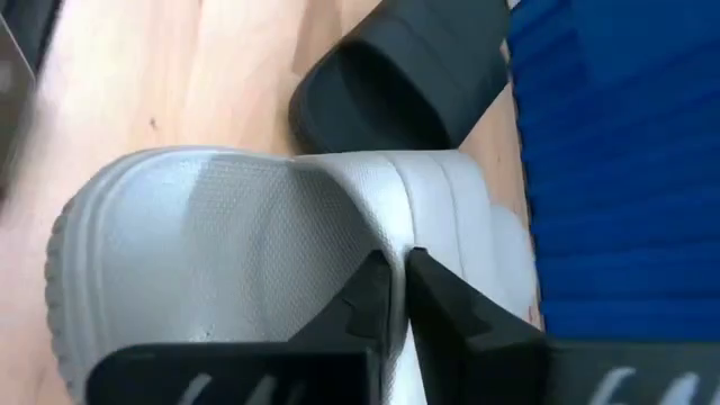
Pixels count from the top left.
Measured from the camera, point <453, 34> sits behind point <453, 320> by 13.8 centimeters.
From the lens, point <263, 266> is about 14.1 centimeters away.
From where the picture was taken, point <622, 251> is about 26.4 centimeters away.
